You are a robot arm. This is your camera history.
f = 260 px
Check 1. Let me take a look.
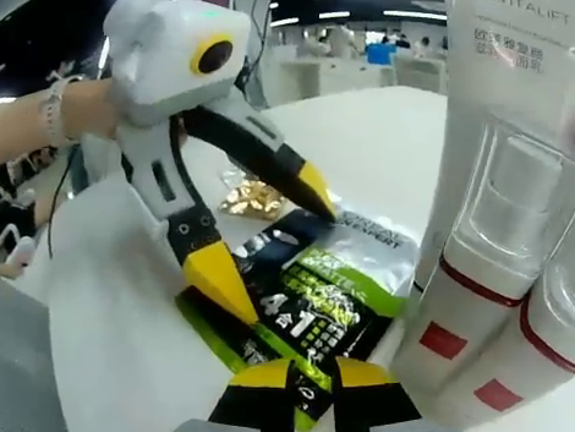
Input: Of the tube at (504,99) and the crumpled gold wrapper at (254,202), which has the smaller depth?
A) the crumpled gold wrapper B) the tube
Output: B
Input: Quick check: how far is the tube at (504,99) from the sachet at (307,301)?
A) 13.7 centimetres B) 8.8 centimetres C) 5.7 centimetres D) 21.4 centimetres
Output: A
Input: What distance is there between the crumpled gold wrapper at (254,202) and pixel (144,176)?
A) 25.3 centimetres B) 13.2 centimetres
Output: B
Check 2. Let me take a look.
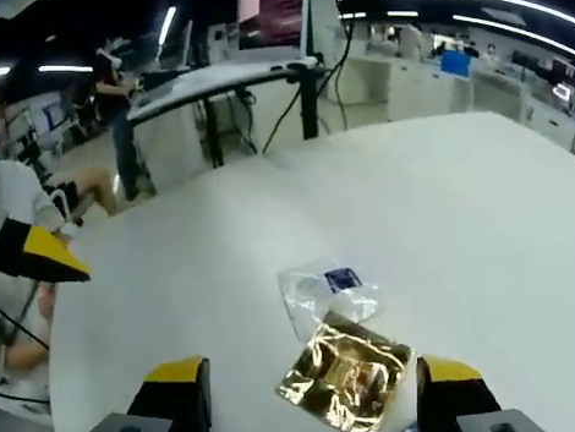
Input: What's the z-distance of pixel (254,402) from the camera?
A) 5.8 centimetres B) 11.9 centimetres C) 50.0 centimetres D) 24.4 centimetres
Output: B
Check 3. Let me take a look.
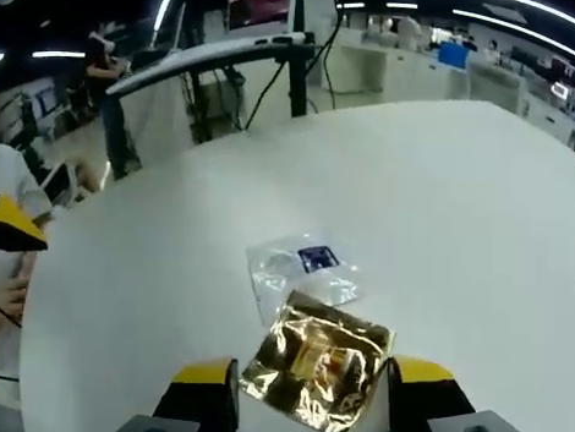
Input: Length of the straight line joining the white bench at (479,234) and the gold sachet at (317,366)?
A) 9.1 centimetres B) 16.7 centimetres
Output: B
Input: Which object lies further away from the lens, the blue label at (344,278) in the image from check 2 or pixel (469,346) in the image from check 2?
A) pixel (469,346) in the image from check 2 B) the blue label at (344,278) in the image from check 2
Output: B
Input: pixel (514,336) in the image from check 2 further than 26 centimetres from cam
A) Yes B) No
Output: B
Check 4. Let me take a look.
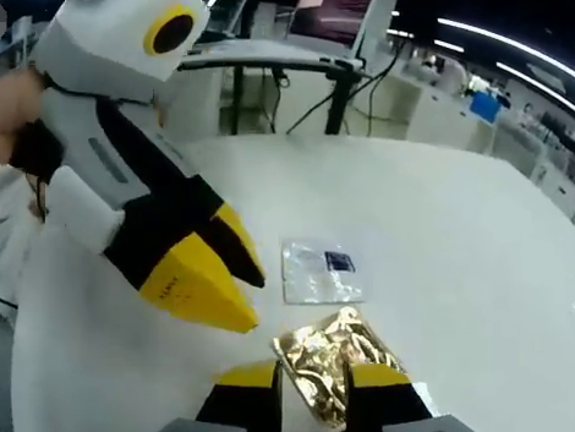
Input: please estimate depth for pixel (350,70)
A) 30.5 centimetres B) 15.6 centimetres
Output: A
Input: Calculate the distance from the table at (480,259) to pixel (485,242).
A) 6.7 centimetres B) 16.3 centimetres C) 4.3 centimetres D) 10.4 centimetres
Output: C
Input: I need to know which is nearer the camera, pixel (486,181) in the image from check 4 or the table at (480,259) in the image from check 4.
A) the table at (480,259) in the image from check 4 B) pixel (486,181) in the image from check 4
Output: A
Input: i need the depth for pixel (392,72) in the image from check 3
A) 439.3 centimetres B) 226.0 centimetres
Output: B
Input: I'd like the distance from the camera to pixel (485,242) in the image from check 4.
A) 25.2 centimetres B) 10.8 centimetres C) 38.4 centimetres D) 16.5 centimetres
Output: A
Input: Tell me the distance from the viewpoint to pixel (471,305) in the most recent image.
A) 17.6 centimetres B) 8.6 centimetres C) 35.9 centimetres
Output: A
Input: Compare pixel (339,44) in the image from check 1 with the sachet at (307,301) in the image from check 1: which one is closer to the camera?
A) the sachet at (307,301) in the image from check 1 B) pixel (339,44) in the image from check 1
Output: A
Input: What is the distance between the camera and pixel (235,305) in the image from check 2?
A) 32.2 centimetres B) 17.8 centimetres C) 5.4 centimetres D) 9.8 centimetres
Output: B
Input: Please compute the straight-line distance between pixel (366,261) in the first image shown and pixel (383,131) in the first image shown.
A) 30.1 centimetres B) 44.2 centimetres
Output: A
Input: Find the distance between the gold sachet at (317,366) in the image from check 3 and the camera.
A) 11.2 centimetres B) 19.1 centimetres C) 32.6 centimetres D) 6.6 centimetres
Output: A
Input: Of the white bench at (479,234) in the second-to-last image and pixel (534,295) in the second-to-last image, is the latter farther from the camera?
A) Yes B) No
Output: B
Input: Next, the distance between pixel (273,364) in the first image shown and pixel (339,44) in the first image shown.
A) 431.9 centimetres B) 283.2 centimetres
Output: A
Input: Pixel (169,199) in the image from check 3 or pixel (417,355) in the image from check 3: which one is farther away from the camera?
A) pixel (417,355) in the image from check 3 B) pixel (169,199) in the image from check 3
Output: B
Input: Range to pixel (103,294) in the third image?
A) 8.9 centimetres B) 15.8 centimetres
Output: B
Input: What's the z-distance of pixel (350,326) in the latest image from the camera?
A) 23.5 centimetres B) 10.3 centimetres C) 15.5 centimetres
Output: C
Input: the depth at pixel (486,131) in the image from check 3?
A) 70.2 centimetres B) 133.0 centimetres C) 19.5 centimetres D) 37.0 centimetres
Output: D
